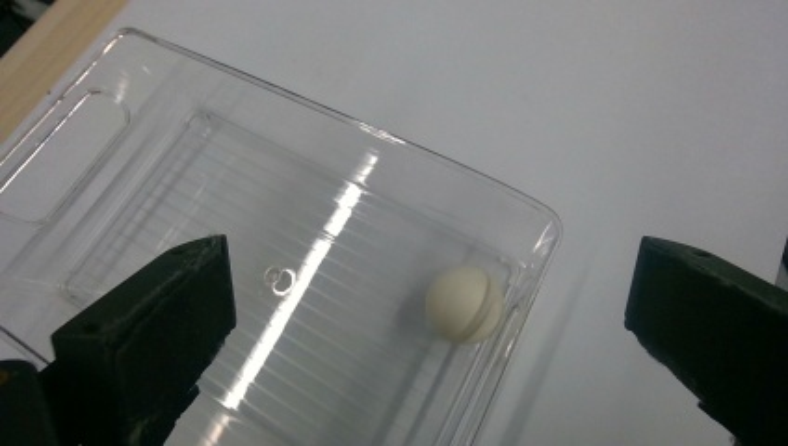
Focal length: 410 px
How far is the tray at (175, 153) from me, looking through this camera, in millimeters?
288 millimeters
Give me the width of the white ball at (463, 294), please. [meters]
0.038 meters
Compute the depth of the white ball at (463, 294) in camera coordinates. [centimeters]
19.6 centimeters
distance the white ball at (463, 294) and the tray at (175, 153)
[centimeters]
22.8 centimeters
